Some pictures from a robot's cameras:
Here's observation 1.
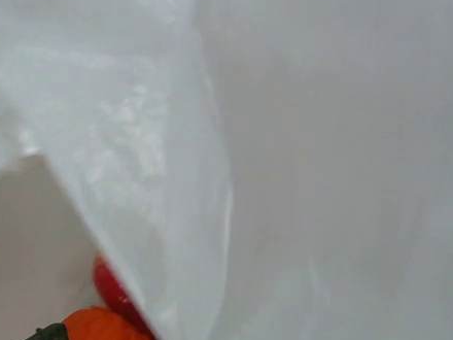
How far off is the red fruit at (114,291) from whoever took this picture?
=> ~23.3 cm.
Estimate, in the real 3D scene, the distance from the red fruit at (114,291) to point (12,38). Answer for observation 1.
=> ~18.5 cm.
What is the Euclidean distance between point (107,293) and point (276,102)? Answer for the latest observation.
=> ~15.7 cm.
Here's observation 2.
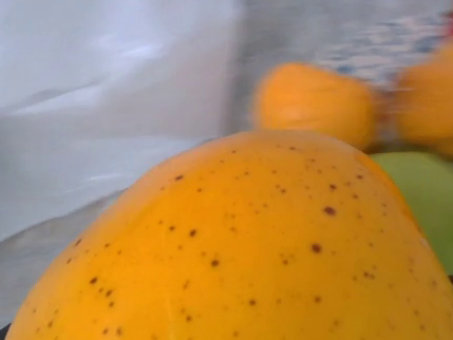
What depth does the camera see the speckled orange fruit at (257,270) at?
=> ~5.8 cm.
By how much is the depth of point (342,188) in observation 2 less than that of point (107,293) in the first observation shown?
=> 16.7 cm.
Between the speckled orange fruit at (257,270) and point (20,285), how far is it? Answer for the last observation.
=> ~23.9 cm.
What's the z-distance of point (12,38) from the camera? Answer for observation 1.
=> ~28.1 cm.
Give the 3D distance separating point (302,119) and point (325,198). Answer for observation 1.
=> ~5.3 cm.
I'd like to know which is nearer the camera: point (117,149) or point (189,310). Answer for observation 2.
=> Point (189,310).
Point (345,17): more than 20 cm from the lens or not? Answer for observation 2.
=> Yes.
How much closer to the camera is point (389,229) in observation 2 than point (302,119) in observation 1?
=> 18.7 cm.
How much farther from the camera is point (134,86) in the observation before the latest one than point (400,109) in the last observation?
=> 9.3 cm.
